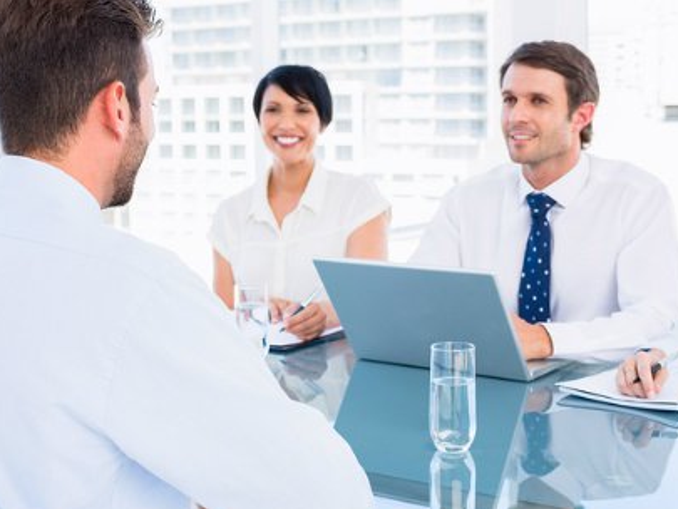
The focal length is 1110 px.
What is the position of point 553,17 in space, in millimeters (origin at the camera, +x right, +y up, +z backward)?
(795, 879, -4120)

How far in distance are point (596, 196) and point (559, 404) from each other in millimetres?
955

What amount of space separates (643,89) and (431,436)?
256 centimetres

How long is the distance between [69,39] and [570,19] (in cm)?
304

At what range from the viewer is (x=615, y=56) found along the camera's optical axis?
13.2ft

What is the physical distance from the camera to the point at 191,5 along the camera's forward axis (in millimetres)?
5114

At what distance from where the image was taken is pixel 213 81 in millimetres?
5120

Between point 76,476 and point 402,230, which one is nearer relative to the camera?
point 76,476

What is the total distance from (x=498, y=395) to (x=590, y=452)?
0.37 metres

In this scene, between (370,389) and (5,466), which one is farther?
(370,389)

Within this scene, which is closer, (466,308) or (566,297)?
(466,308)

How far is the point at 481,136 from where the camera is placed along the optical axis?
178 inches

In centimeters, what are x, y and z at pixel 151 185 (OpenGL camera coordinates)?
(-89, 33, -538)

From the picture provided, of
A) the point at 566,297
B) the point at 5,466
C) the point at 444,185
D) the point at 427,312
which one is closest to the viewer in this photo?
the point at 5,466

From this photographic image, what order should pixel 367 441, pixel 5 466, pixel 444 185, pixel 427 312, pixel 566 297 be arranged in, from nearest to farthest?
pixel 5 466
pixel 367 441
pixel 427 312
pixel 566 297
pixel 444 185

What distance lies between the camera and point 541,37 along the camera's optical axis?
4.17m

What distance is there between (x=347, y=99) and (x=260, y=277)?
1.68m

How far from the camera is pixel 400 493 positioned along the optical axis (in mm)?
1511

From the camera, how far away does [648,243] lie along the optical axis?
2.69 m

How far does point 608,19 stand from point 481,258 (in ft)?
4.94

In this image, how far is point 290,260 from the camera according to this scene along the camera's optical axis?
3.33 m

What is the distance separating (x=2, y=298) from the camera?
1192 mm

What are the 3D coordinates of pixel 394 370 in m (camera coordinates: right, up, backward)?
(0.11, -0.23, -2.24)
